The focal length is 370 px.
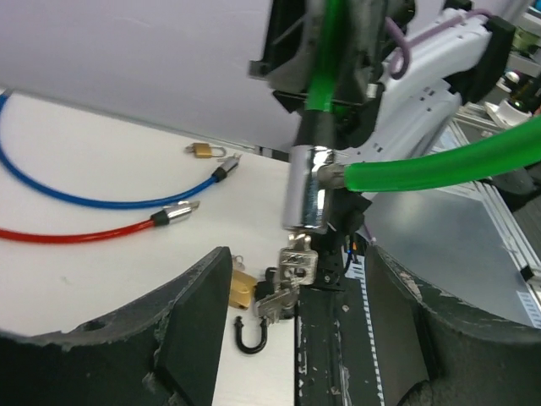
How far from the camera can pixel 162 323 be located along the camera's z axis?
0.256ft

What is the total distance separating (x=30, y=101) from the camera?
2.341 feet

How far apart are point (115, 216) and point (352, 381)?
16.64 inches

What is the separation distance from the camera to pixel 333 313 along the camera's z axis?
550 mm

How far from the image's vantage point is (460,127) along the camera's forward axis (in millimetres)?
1196

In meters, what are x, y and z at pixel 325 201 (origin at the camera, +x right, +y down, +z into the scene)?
(0.025, -0.001, 0.167)

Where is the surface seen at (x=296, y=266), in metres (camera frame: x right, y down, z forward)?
(0.012, 0.029, 0.165)

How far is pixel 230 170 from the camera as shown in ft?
2.333

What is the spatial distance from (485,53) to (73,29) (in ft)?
2.332

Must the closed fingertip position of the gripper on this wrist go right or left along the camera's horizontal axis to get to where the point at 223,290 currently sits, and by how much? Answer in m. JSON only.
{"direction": "left", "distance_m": 0.028}

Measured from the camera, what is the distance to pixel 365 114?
13.17 inches

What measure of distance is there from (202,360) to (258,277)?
464 millimetres

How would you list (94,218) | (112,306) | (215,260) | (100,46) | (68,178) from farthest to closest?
(100,46) → (68,178) → (94,218) → (112,306) → (215,260)

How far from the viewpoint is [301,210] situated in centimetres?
16.4

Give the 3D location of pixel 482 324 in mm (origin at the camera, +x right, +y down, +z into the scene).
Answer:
(41, 23, 66)

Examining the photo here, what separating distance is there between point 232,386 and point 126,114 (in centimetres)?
63.2

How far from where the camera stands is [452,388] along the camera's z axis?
0.202 feet

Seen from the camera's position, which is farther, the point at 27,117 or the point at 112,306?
the point at 27,117

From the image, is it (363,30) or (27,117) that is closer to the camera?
(363,30)

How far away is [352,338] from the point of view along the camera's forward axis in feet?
1.731

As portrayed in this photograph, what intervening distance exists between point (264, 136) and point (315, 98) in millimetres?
691

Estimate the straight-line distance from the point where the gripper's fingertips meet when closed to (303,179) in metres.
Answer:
0.035

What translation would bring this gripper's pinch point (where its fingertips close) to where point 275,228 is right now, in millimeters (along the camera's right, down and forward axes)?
(0, 26, 499)

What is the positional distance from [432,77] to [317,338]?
1.233 feet

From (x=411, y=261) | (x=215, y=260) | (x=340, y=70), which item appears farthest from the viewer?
(x=411, y=261)

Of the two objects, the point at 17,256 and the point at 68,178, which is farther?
the point at 68,178

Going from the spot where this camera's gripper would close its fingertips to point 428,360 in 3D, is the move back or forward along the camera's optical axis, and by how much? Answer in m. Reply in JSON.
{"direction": "back", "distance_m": 0.076}
